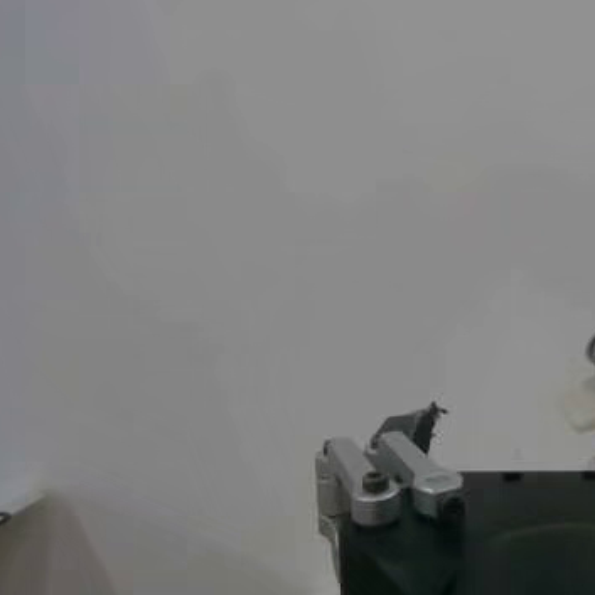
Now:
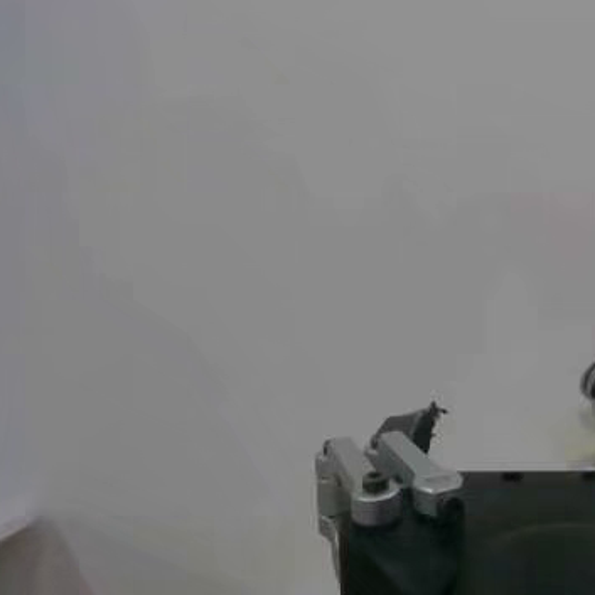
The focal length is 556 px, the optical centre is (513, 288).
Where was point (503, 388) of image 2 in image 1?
[507, 362]
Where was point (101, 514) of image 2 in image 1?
[111, 489]
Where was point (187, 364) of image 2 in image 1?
[192, 340]
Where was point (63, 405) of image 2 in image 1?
[69, 381]
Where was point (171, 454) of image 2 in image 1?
[177, 429]
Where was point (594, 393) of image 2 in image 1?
out of view
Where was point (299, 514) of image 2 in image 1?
[305, 488]
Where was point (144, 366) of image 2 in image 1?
[149, 342]
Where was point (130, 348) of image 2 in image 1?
[135, 323]
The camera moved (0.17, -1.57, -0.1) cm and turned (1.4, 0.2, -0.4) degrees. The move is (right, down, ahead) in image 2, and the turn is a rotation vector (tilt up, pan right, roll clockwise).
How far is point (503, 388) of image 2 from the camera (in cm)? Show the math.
Same point in image 1: (507, 362)
Lens distortion: small
With the camera's turn undone = (507, 362) rotated by (-1.4, -0.2, 0.4) degrees = (504, 376)
Disparity in y = 376 − 388 = -12 px
Pixels from centre = 376 − 288 = 88 px
Depth = (focal length × move down − pixels from centre × move ahead) ÷ disparity = (556 × (-1.57) − 88 × (-0.1)) ÷ (-12) = (-872.92 − (-8.8)) ÷ (-12) = -864.12 ÷ (-12) = 72.0 cm
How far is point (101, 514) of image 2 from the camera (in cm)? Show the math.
Same point in image 1: (111, 489)
Lens distortion: too large to triangulate
Estimated depth ≈ 67.4 cm
